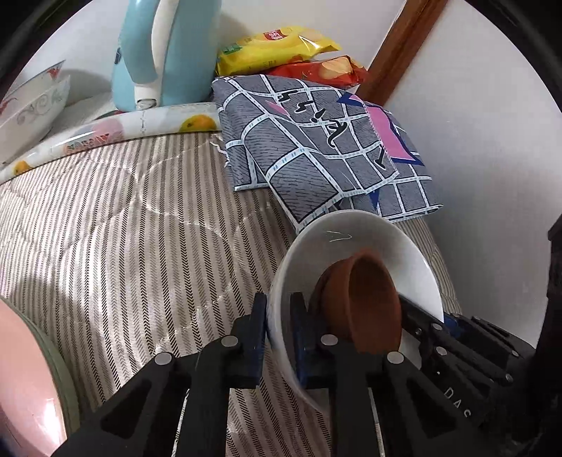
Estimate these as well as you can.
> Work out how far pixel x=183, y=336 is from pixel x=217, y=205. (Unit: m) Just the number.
0.103
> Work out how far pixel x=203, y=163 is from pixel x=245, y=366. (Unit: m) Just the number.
0.177
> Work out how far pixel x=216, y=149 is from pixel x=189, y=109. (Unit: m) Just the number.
0.056
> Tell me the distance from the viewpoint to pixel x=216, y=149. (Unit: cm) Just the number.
19.8
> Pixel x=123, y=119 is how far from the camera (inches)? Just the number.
5.9
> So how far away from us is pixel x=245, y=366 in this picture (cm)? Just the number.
6.7
